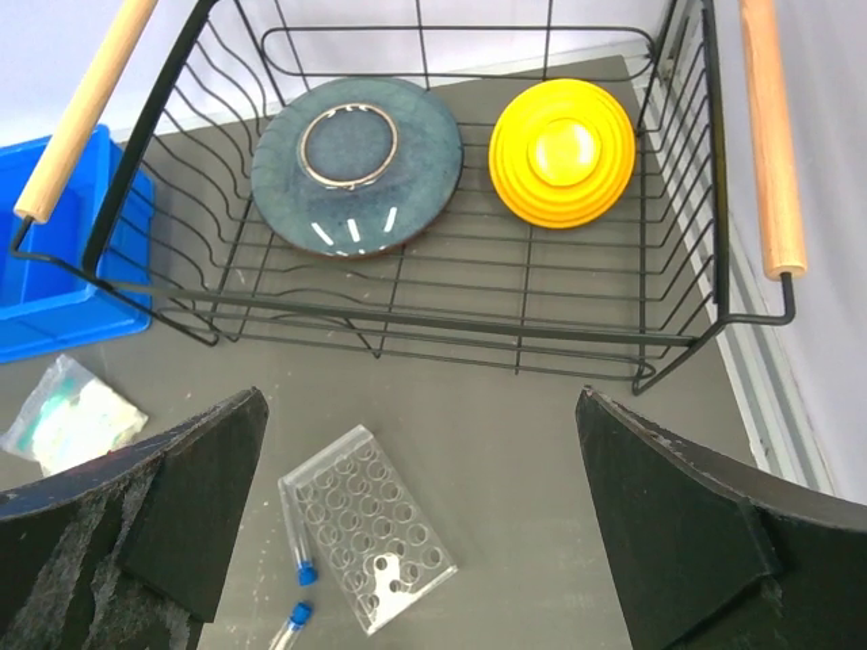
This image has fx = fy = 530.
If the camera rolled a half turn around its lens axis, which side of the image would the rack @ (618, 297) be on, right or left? left
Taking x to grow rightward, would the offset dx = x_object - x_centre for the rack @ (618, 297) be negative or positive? positive
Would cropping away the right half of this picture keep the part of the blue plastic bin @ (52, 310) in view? yes
